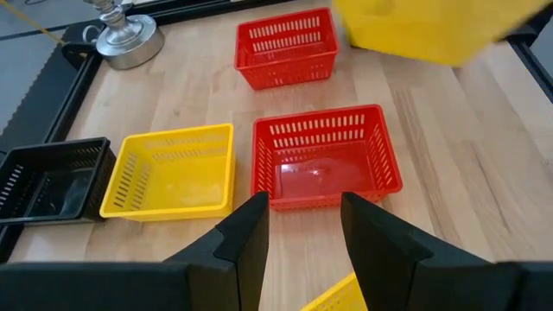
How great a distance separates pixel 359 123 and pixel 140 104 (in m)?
0.369

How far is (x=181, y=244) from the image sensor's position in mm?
336

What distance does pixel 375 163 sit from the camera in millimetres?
325

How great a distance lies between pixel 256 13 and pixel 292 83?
0.226m

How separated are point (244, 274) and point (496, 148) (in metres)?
0.376

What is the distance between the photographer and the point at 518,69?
384 mm

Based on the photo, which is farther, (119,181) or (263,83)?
(263,83)

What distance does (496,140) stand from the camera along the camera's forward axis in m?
0.335

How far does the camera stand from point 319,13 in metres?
0.446

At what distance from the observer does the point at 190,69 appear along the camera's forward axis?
50.7 cm

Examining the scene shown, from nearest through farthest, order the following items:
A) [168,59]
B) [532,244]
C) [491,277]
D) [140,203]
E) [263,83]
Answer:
1. [491,277]
2. [532,244]
3. [140,203]
4. [263,83]
5. [168,59]

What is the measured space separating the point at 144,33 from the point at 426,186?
21.70 inches

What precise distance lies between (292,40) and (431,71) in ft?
0.736

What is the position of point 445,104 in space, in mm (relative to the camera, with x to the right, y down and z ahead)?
(224, -71, 373)

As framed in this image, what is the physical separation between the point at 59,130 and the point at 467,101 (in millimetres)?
624

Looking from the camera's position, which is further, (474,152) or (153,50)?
(153,50)

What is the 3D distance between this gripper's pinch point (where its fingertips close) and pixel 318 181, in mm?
237

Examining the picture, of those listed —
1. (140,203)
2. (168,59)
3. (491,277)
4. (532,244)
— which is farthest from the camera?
(168,59)

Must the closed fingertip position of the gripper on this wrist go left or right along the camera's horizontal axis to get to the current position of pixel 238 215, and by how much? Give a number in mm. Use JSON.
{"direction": "left", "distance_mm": 22}

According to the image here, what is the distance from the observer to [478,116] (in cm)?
35.6

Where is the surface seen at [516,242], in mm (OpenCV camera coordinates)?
(236, 84, 275)

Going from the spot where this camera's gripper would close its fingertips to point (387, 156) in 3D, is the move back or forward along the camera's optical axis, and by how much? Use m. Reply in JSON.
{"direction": "forward", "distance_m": 0.180}

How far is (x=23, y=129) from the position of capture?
48.9 centimetres

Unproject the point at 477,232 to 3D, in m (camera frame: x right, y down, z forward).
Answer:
(0.205, 0.077, 0.286)

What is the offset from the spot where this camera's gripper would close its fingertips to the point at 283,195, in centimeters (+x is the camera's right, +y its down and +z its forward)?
(-0.4, 2.7, 23.2)

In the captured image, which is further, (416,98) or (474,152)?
(416,98)

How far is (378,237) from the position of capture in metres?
0.072
